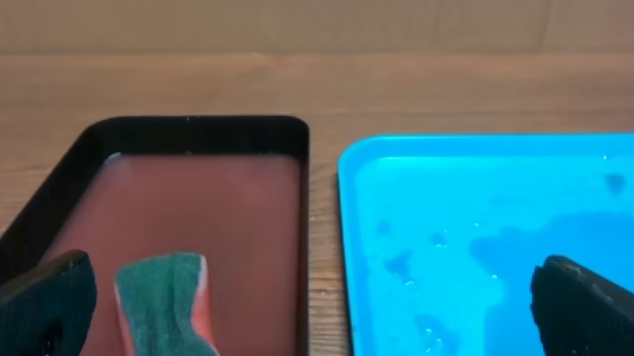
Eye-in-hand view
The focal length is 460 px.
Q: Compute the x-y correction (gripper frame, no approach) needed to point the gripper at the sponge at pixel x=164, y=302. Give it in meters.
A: Left by 0.08 m / down by 0.13 m.
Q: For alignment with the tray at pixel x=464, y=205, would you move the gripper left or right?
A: Right.
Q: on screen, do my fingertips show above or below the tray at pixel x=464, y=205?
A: Below.
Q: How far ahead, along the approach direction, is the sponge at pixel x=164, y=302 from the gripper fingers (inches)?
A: 4 in.
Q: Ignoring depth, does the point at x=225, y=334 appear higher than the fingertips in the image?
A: No.
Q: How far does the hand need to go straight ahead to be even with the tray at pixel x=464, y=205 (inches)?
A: 8 in.
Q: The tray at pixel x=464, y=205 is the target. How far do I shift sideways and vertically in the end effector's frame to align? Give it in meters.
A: Right by 0.11 m / down by 0.14 m.
